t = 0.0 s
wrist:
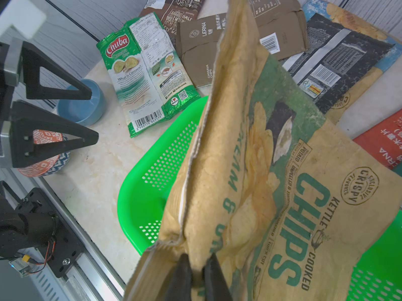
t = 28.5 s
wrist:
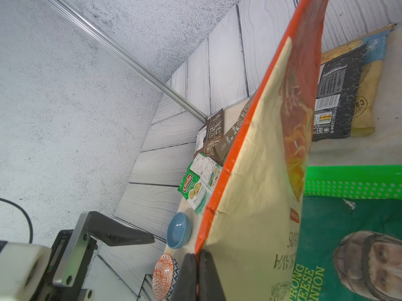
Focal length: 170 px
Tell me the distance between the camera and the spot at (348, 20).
388 mm

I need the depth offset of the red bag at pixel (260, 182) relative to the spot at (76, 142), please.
-453 mm

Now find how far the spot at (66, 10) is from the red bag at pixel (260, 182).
811 mm

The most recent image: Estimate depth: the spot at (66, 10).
577 mm

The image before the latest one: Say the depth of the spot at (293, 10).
367 mm

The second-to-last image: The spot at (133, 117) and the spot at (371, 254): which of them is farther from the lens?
The spot at (133, 117)

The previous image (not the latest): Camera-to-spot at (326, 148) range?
187 mm

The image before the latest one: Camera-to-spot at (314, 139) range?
182 mm

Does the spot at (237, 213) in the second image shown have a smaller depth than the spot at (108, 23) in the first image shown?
Yes

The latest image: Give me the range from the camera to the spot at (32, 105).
514 mm

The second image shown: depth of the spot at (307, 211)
286 mm

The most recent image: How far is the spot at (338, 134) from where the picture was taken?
323 mm

